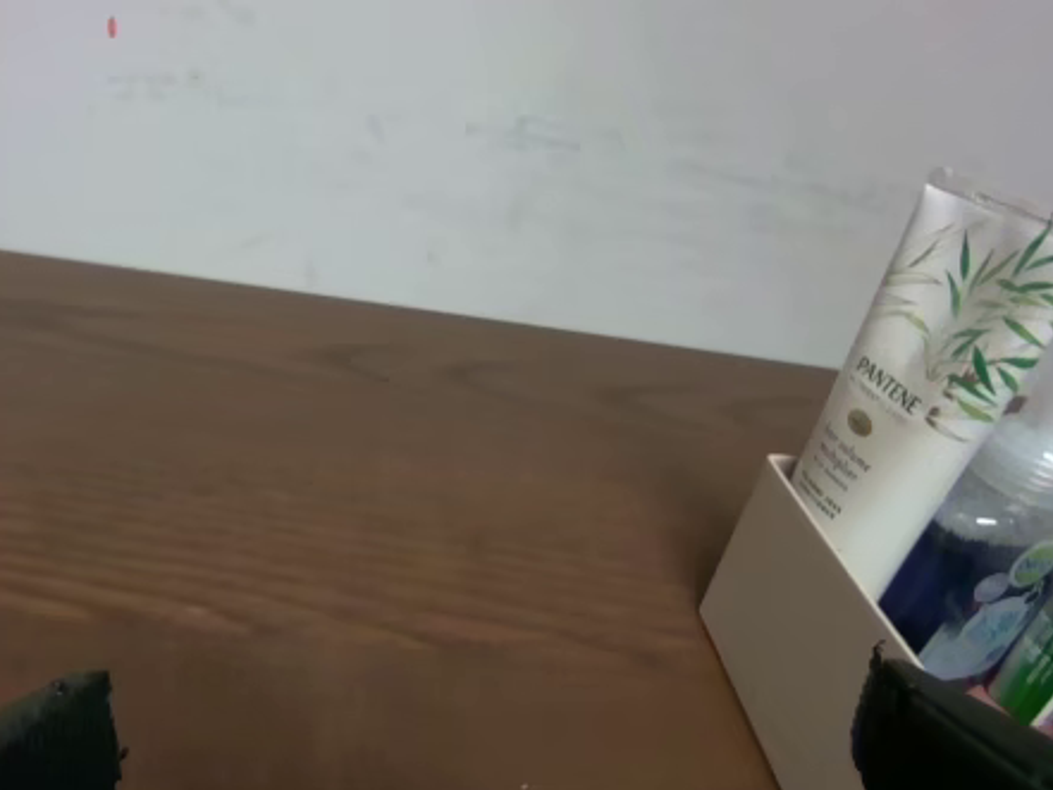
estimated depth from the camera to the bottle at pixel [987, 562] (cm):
29.6
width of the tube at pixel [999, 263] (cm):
5.3
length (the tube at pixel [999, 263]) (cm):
12.5
